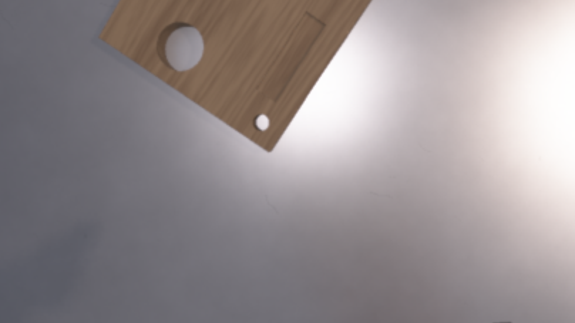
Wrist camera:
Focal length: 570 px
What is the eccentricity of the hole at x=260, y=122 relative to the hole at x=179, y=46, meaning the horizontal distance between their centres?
3 inches
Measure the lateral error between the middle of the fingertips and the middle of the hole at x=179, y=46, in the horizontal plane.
6 inches
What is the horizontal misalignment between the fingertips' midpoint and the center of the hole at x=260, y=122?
3 inches
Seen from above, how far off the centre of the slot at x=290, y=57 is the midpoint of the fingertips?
4 inches
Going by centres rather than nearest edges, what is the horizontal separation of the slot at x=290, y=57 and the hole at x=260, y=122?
2 inches
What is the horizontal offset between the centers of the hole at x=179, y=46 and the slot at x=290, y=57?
3 inches
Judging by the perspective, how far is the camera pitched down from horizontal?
84 deg
